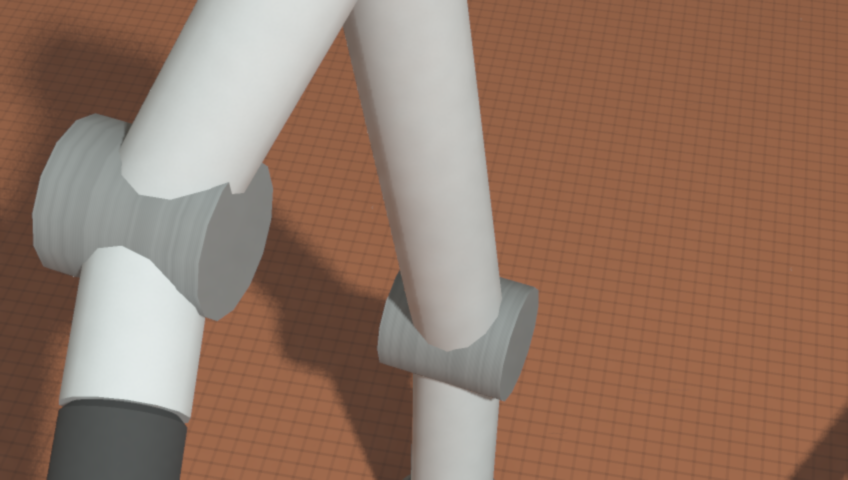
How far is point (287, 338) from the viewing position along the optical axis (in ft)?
3.37

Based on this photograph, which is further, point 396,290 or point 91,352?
point 396,290

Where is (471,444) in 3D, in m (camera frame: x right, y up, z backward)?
(0.024, -0.105, -0.809)

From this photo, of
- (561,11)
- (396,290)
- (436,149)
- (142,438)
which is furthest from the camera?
(561,11)

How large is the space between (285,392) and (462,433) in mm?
221

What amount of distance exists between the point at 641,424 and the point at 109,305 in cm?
52.5

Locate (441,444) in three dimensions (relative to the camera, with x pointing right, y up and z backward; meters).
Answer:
(0.009, -0.105, -0.808)

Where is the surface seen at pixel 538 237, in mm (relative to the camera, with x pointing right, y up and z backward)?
(80, 2, -1098)

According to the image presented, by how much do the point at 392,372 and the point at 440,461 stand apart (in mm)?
193

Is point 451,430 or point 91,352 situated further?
point 451,430

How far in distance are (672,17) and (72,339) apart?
2.791ft

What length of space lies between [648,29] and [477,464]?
1.826 feet

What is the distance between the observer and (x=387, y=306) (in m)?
0.76

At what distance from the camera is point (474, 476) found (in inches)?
32.65

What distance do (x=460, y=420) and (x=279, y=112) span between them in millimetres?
316

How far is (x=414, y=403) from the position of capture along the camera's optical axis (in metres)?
0.81

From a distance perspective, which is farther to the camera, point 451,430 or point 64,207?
point 451,430

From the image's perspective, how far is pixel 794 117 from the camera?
119.7 centimetres

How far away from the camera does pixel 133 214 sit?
1.723ft

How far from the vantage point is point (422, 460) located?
82.7 cm

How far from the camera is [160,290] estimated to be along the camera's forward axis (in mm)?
525

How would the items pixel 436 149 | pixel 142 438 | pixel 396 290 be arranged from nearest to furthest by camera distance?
pixel 142 438 < pixel 436 149 < pixel 396 290

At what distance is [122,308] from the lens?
0.52 meters
